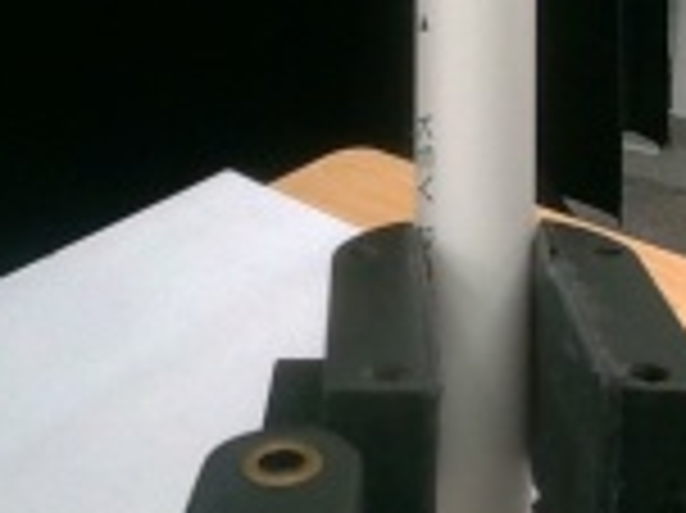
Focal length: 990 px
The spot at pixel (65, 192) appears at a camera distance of 100.9 cm.
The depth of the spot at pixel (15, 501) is 38.7 cm.
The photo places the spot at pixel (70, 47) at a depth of 96.7 cm.
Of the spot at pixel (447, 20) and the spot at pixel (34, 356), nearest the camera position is the spot at pixel (447, 20).
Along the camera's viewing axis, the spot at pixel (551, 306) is 9.0 cm out.
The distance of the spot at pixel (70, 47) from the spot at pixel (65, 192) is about 14.5 cm.
